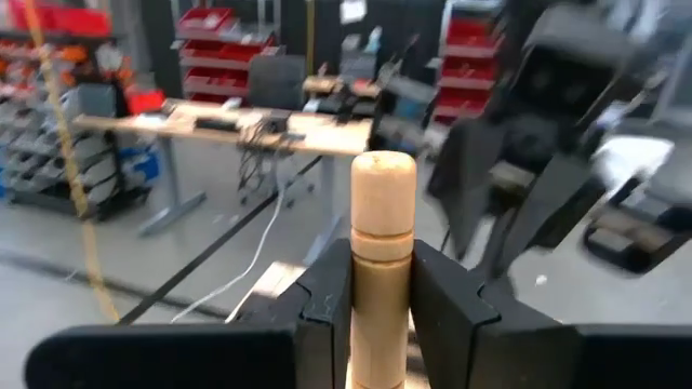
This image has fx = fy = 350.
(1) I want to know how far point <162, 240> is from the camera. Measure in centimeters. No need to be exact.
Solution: I'd say 233 centimeters.
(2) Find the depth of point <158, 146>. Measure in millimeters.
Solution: It's 2417 millimeters away.
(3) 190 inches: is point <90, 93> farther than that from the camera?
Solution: No
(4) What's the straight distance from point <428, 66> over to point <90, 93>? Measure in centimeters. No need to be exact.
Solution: That's roughly 346 centimeters.
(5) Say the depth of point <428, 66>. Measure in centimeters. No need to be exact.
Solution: Looks like 423 centimeters.
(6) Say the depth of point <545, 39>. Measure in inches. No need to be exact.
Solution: Around 7 inches.
